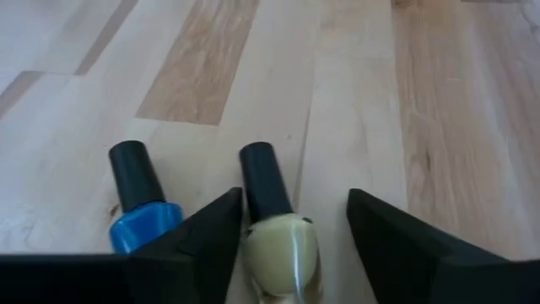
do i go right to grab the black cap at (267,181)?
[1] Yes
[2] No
[2]

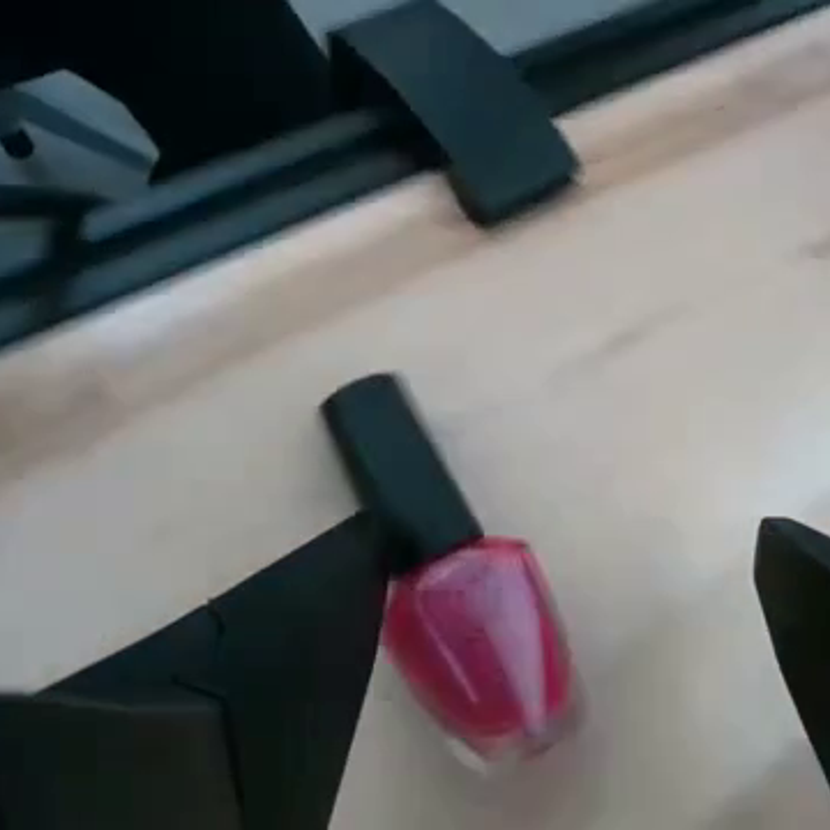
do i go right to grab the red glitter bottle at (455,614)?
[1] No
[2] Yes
[1]

